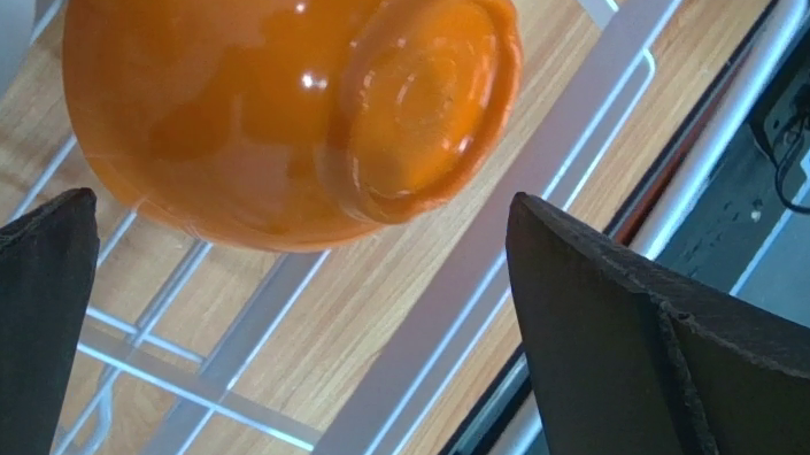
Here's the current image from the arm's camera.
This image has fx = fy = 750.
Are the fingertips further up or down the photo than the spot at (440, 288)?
up
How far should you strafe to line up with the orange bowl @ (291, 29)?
left: 0.2 cm
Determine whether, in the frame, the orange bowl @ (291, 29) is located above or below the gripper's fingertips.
above
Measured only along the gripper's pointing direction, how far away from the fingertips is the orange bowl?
approximately 1.9 cm
